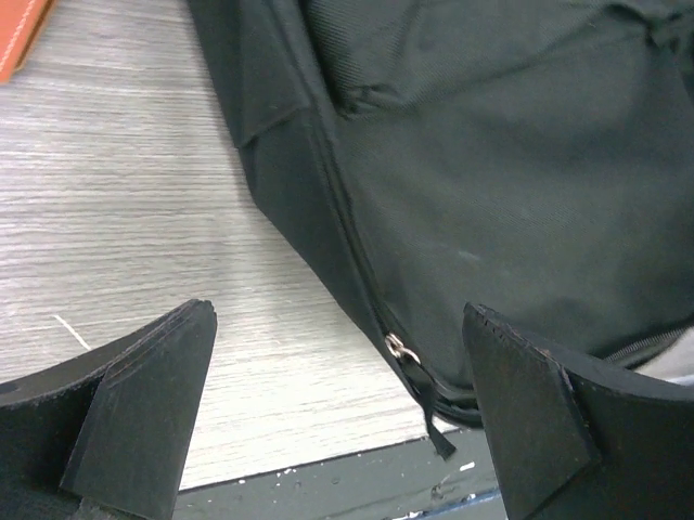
Where is the thick orange-covered book left-right relative to the gripper fingers, and how far? (in metres)

Just about 0.137 m left.

In the approach direction, what's the distance between the fingertips and the thick orange-covered book? (in metres)

Close to 0.120 m.

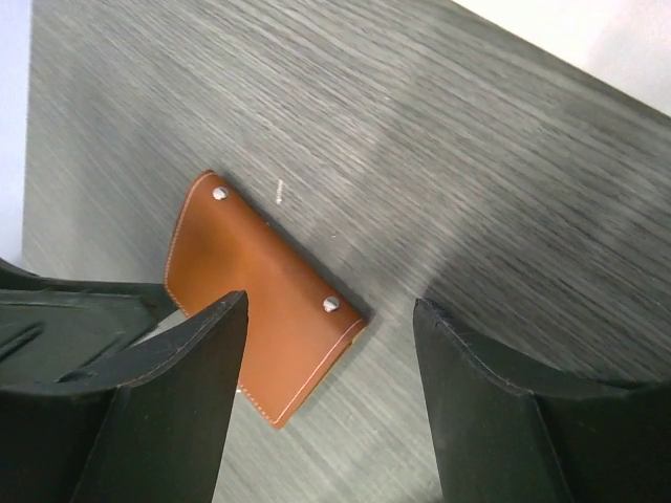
Where is the brown leather wallet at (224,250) left-right relative to the gripper fingers, and how far? (in metres)

Just about 0.049 m left.

In the approach direction, what's the distance between the fingertips and the brown leather wallet? (in metres)

Close to 0.038 m.

